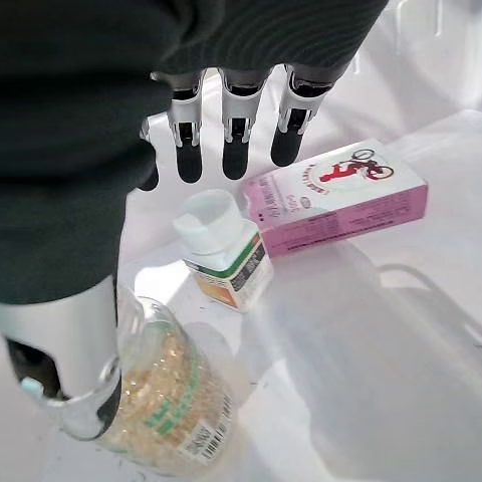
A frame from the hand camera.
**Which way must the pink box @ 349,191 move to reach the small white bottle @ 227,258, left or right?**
Left.

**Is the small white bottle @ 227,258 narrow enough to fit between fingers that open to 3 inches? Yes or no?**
Yes.

